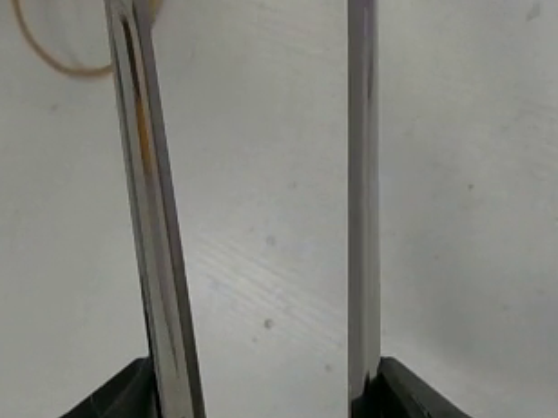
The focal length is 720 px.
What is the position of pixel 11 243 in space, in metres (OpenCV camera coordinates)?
(-0.136, 0.018, 0.360)

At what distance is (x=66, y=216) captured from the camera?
34.7 centimetres

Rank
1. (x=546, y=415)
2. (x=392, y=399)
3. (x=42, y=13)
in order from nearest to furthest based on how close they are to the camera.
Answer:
(x=392, y=399), (x=546, y=415), (x=42, y=13)

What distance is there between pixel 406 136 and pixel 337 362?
0.315ft

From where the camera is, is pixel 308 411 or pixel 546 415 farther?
pixel 308 411

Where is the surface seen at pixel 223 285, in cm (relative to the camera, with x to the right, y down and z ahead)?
(-2.4, 3.4, 31.3)

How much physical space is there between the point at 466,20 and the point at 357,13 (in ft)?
0.143

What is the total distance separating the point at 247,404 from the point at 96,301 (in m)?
0.090

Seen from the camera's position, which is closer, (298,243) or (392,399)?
(392,399)

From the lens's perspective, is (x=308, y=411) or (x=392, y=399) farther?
(x=308, y=411)

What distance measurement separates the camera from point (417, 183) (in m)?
0.283

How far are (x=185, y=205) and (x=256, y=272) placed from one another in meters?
0.046

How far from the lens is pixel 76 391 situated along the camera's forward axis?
34.1 cm

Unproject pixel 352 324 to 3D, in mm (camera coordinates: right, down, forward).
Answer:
(30, 47, 290)

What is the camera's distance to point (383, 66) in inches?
11.41

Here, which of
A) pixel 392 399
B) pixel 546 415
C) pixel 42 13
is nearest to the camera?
pixel 392 399

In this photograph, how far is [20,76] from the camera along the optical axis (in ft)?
1.186

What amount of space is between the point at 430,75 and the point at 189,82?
108 mm

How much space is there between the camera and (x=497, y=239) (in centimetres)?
27.0

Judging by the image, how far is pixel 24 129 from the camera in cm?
35.9

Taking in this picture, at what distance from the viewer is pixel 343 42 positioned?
29.7 cm

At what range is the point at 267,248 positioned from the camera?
306mm

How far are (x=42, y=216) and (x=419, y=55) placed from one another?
0.644 feet
